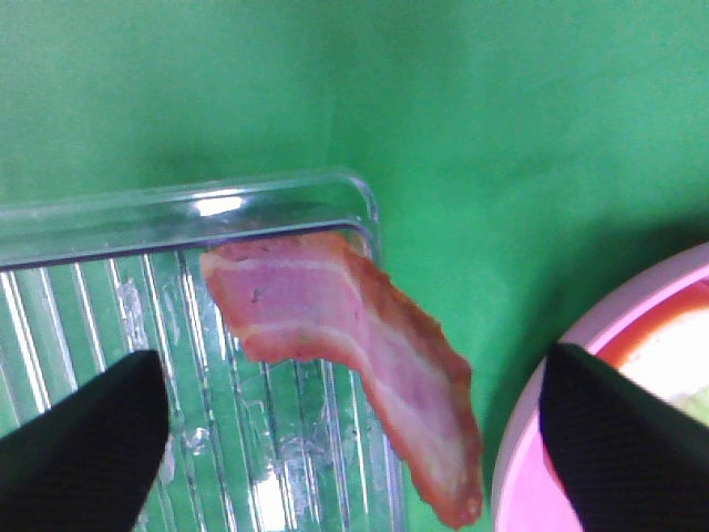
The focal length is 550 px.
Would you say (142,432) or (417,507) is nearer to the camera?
(142,432)

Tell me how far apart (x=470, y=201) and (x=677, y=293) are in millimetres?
75

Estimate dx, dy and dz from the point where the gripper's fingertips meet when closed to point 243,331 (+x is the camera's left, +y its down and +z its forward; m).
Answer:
(0.038, 0.000, 0.071)

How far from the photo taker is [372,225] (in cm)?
18.9

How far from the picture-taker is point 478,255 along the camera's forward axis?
19.8cm

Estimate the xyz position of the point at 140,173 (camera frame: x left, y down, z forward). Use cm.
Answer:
(6.9, -2.2, 17.8)

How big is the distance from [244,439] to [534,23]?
0.585ft

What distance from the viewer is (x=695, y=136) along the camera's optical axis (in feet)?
0.642

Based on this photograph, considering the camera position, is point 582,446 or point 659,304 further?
point 659,304

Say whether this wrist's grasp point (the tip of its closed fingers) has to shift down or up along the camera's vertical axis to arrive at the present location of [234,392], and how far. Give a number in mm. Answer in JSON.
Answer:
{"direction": "down", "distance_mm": 24}

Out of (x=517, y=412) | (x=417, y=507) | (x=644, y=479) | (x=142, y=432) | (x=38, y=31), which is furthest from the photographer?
(x=417, y=507)

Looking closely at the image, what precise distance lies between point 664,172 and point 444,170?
8.0cm

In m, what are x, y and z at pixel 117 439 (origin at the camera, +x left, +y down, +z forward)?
(0.038, 0.032, 0.090)

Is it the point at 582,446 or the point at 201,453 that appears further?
the point at 201,453

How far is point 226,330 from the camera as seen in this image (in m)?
0.195

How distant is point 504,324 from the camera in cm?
20.7

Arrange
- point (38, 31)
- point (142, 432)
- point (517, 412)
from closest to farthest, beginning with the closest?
point (142, 432), point (38, 31), point (517, 412)

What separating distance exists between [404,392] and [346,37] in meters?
0.113

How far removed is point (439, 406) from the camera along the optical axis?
0.105 metres

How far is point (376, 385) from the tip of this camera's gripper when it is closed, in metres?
0.023

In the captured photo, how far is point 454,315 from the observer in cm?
20.3

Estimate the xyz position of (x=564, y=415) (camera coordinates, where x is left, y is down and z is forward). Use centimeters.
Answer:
(-3.9, 3.2, 10.2)

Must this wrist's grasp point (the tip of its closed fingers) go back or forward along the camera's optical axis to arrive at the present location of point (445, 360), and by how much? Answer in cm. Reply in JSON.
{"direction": "back", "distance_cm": 2.5}

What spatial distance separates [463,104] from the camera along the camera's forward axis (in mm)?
184

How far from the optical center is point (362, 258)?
5.40 inches

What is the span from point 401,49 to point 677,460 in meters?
0.141

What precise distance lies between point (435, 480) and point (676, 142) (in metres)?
0.154
